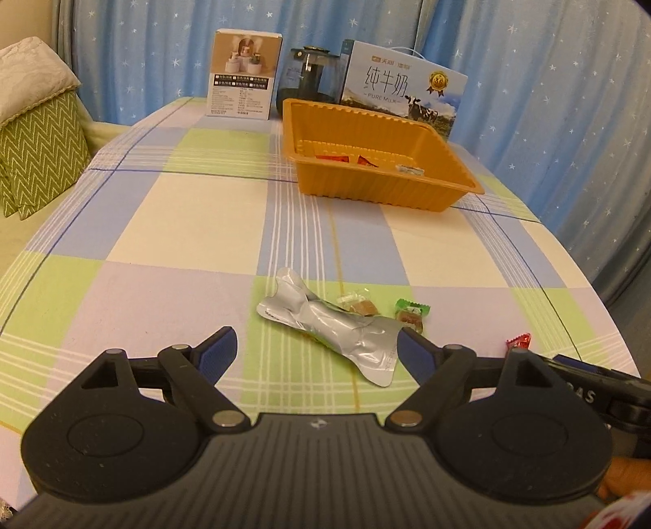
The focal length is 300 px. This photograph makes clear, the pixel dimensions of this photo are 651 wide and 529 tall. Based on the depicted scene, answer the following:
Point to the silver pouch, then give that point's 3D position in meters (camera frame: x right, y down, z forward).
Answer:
(334, 328), at (0.012, 0.050, 0.211)

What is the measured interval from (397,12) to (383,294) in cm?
73.1

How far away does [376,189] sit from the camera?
373 mm

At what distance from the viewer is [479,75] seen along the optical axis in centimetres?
67.2

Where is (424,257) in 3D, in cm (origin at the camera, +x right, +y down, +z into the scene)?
(12.2, 0.0, 33.0)

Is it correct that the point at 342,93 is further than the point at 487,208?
Yes

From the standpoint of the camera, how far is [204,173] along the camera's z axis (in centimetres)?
37.4

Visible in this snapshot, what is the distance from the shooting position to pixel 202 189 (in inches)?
13.60

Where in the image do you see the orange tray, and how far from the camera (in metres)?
(383, 195), 0.386 metres

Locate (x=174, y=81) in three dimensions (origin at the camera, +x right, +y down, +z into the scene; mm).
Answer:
(-506, -622, 853)

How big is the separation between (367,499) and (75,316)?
9.86 inches

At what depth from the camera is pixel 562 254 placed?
1.374 ft

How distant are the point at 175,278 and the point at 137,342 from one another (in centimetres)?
6.8

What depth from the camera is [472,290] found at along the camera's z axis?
0.992 feet

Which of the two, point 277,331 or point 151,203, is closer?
point 277,331

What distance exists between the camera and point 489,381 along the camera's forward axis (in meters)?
0.082

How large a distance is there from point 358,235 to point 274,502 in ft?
1.017

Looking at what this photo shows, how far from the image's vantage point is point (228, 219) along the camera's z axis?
1.024 feet

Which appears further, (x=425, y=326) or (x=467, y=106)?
(x=467, y=106)
